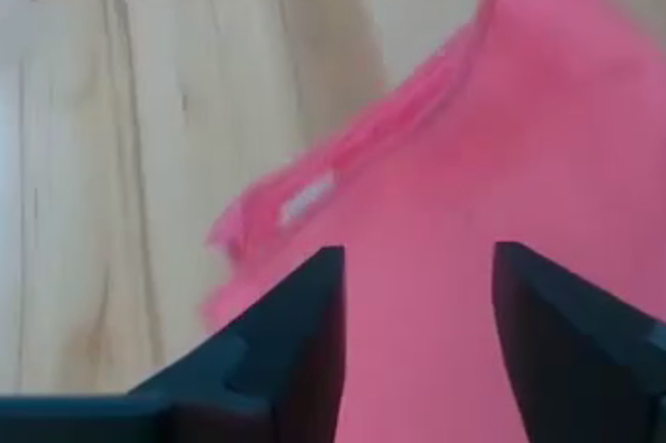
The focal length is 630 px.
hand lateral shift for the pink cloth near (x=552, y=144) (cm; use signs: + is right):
4.9
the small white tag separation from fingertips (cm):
11.7
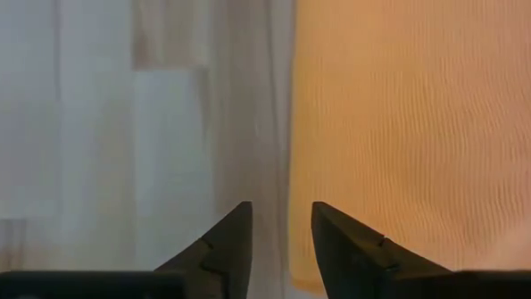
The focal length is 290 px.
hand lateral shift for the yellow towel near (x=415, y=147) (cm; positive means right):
7.3
